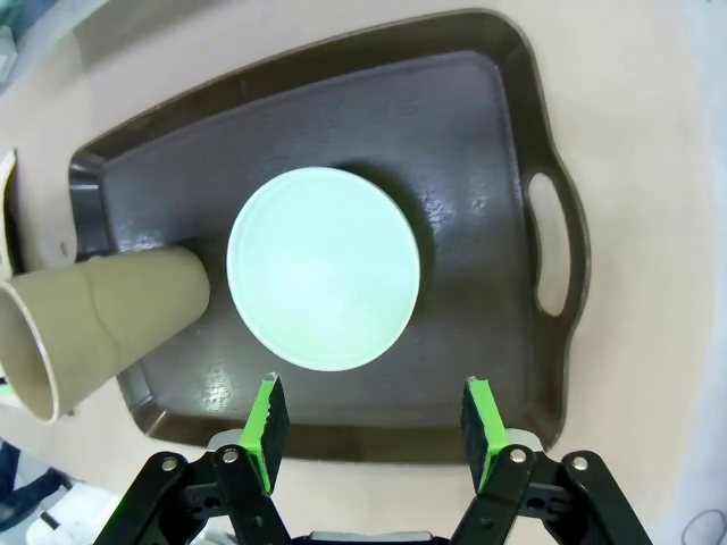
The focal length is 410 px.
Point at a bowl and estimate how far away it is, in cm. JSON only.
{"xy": [323, 281], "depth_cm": 27.0}
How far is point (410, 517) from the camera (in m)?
0.326
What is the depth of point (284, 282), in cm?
25.9
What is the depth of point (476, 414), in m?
0.117
